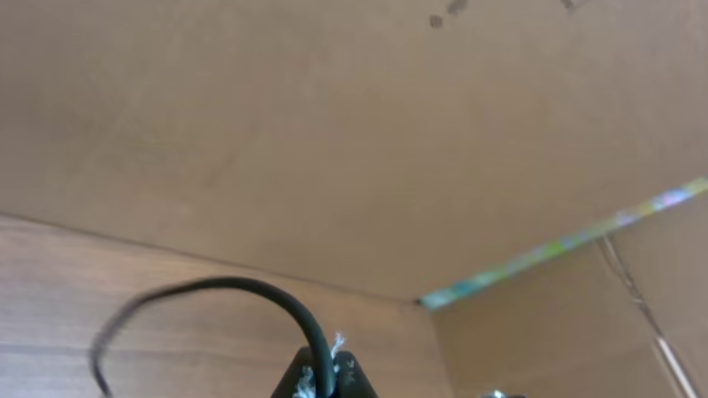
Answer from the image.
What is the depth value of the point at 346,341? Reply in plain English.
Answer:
The camera sees the point at 346,341 at a depth of 34.6 inches.
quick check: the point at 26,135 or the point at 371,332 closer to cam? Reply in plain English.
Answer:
Comparing the point at 26,135 and the point at 371,332, the smaller distance from the camera belongs to the point at 26,135.
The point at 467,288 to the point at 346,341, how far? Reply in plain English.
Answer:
Measured in 3D, the distance from the point at 467,288 to the point at 346,341 is 15.0 inches.
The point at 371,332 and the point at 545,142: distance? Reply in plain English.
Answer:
Taking depth into account, the point at 371,332 and the point at 545,142 are 20.8 inches apart.
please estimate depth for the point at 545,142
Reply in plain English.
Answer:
The range from the camera to the point at 545,142 is 25.6 inches.
